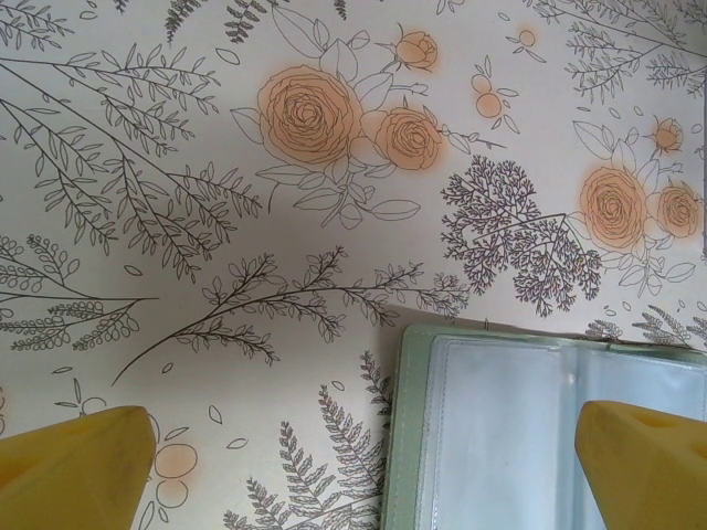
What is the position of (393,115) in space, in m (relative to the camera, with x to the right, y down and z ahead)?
(0.015, -0.061, 0.174)

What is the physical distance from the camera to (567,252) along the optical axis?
0.627 feet

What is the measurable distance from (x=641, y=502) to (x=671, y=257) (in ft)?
0.558

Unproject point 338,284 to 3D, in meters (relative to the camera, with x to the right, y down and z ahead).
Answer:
(-0.007, 0.007, 0.160)

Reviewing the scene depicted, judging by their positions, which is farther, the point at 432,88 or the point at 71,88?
the point at 432,88

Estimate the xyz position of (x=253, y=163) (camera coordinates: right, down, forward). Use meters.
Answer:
(-0.038, -0.037, 0.156)

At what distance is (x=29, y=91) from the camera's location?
0.138m

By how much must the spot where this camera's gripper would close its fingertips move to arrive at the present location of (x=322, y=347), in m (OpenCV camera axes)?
(-0.015, -0.005, 0.062)

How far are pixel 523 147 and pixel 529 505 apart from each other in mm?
150

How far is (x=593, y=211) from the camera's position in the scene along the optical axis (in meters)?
0.198

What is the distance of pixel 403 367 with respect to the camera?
0.498 feet

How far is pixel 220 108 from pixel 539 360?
0.512ft

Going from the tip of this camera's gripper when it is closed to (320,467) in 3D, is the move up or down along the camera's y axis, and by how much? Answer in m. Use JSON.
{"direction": "down", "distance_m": 0.037}

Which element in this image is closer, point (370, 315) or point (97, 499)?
point (97, 499)

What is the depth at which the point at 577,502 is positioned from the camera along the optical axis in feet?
0.576

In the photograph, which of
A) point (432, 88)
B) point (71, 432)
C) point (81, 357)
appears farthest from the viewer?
point (432, 88)

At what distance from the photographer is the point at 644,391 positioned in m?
0.182

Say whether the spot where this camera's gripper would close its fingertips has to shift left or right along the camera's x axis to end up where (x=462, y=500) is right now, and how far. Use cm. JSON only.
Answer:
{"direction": "right", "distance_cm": 3.7}

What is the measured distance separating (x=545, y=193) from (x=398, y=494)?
0.454ft

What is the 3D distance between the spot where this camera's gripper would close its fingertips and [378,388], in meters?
0.067

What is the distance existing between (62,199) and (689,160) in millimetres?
281

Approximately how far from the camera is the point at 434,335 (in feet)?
0.521

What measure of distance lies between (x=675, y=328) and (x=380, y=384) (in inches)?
5.97

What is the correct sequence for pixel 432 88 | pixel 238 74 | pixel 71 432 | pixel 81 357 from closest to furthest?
pixel 71 432 → pixel 81 357 → pixel 238 74 → pixel 432 88

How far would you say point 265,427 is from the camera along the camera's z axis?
5.79 inches

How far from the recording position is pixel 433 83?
18.1cm

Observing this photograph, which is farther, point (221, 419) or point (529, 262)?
point (529, 262)
